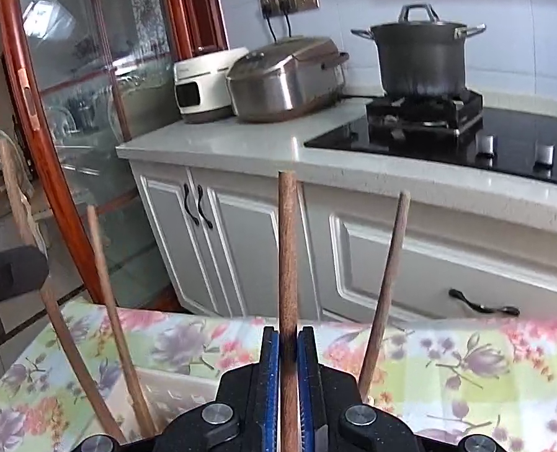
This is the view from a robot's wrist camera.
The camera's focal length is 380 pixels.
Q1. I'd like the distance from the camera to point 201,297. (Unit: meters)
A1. 1.339 m.

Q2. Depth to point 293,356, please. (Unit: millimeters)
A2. 123 mm.

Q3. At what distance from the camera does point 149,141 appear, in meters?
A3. 1.173 m.

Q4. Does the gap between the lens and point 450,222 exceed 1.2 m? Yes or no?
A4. No.

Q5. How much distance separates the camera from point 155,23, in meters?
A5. 1.379 m.

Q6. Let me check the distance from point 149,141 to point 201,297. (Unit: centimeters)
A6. 57.5 cm.

